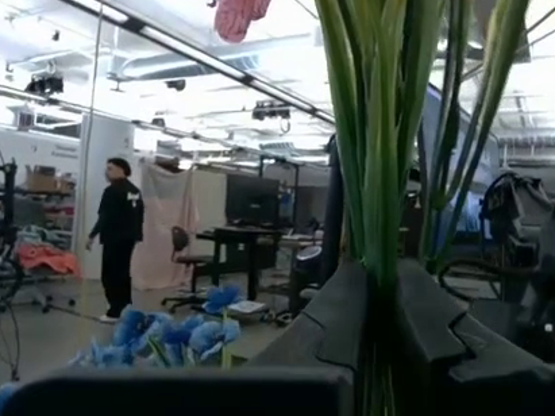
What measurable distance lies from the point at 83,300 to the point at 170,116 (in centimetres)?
230.6

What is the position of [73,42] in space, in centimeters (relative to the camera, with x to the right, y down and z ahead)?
(-220.9, -181.4, 502.2)

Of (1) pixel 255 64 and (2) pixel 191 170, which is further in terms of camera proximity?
(2) pixel 191 170

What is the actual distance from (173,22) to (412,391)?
16.179ft

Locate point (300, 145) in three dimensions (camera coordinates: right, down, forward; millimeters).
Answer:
(291, -759, 5283)

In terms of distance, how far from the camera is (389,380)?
0.086 meters

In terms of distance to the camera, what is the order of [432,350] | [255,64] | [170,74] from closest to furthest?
1. [432,350]
2. [255,64]
3. [170,74]

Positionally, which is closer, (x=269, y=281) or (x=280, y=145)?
(x=269, y=281)

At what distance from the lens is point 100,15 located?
4237 millimetres

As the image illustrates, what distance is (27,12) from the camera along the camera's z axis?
15.614ft

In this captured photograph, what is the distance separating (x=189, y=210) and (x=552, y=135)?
161.22 inches

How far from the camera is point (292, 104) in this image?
5.161 m

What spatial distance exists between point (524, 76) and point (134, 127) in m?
4.415

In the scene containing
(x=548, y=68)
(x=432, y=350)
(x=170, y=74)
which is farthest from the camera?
(x=170, y=74)

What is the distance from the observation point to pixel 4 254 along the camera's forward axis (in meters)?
3.571

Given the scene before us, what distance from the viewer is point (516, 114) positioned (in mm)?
4118

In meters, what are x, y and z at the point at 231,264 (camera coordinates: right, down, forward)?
(-0.475, 0.601, 4.814)

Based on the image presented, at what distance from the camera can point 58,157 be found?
555.7 cm

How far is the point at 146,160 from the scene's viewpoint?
5.497 meters

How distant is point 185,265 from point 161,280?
0.579 meters

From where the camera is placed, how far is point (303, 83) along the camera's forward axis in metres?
4.997

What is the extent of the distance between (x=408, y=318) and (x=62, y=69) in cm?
618.3

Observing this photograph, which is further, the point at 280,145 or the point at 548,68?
the point at 280,145
